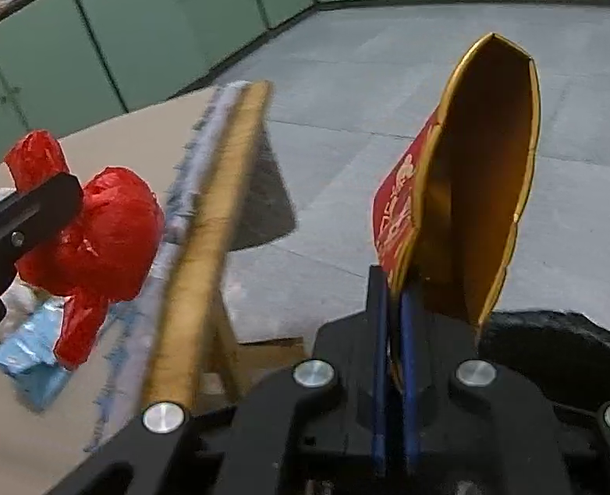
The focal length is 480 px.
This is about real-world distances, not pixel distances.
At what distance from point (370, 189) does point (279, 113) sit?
64.4 centimetres

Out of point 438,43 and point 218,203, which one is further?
point 438,43

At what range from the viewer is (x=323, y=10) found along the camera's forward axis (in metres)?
2.554

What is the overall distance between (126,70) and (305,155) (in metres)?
1.021

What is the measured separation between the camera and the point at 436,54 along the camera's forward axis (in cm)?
163.4

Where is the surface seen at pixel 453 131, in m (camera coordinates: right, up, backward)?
(0.043, 0.033, -0.131)

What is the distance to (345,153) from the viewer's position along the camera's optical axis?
1350mm

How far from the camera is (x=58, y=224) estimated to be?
0.169 meters

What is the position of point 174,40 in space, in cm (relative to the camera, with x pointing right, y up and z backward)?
(-62.9, 90.7, -198.6)

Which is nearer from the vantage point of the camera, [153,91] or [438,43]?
[438,43]

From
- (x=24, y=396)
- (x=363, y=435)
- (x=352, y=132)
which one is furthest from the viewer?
(x=352, y=132)

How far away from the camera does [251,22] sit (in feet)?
7.430

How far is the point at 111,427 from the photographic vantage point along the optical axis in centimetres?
26.3

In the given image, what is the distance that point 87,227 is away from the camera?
184 millimetres

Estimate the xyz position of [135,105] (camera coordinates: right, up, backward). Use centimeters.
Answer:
(-76.9, 58.8, -196.2)

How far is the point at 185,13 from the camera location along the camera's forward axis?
1972 millimetres

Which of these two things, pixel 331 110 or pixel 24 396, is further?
pixel 331 110

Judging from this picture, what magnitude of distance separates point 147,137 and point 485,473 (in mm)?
564

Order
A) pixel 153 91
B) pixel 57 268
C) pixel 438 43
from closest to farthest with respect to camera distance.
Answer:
pixel 57 268 < pixel 438 43 < pixel 153 91

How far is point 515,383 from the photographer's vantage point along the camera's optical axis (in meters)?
0.076

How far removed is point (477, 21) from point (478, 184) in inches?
79.25

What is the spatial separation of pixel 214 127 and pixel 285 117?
118.2 centimetres

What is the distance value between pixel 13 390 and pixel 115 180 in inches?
9.31
